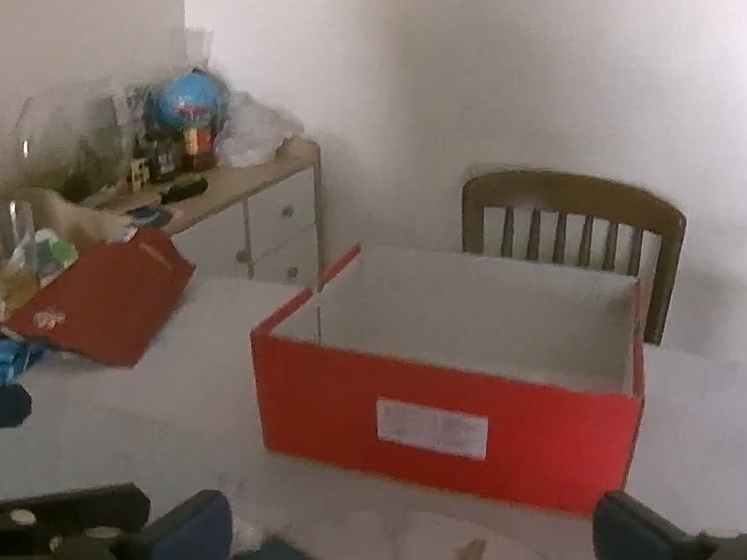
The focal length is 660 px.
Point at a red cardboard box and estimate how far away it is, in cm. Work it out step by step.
Pixel: (496, 378)
Opposite edges: (251, 338), (643, 401)
Apparent span = √((643 − 251)² + (401 − 338)²) = 397 px
True span ≈ 27.5 cm
Depth = focal length × true span ÷ apparent span = 660 × 27.5 ÷ 397 = 45.7 cm
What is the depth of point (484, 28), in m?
1.184
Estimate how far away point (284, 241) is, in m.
1.324
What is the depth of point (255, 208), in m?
1.186
